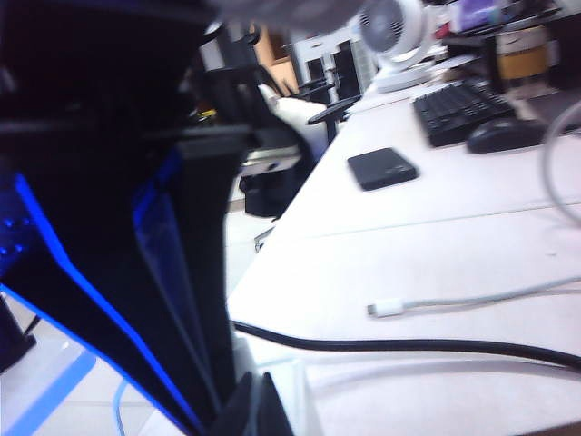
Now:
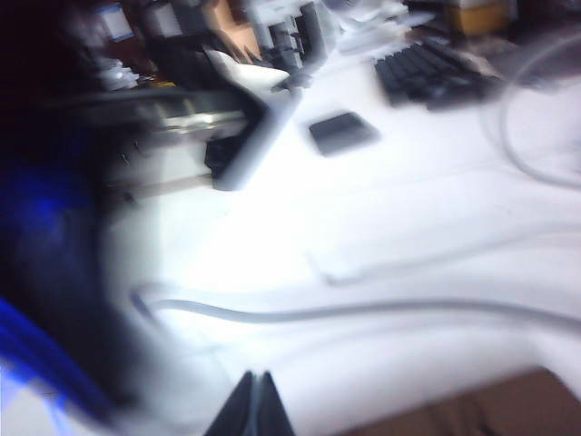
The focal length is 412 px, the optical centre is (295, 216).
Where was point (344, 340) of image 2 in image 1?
[391, 375]
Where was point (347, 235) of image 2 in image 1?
[390, 271]
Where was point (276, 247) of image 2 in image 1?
[319, 278]
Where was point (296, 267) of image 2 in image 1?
[340, 299]
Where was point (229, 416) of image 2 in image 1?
on the gripper
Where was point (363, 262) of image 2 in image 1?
[407, 299]
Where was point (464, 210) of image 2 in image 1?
[508, 252]
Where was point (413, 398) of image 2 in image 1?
out of view
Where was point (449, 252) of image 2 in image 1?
[495, 294]
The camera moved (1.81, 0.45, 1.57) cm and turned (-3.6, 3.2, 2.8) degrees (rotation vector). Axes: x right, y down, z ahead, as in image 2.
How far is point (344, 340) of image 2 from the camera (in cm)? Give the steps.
Same point in image 1: (391, 375)
Lens distortion: small
With the camera's turn undone = (391, 375) rotated by (3.6, -3.2, -2.8) degrees = (372, 340)
Disparity in x = 372 − 344 = 28 px
Pixels from centre = 372 − 295 = 77 px
Depth = (focal length × move right − pixels from centre × move ahead) ÷ disparity = (412 × 1.81 − 77 × 1.57) ÷ 28 = (745.72 − 120.89) ÷ 28 = 624.83 ÷ 28 = 22.3 cm
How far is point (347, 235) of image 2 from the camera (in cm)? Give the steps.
Same point in image 1: (390, 271)
Lens distortion: small
With the camera's turn undone = (390, 271) rotated by (3.6, -3.2, -2.8) degrees = (367, 240)
Disparity in x = 367 − 347 = 20 px
Pixels from centre = 367 − 295 = 72 px
Depth = (focal length × move right − pixels from centre × move ahead) ÷ disparity = (412 × 1.81 − 72 × 1.57) ÷ 20 = (745.72 − 113.04) ÷ 20 = 632.68 ÷ 20 = 31.6 cm
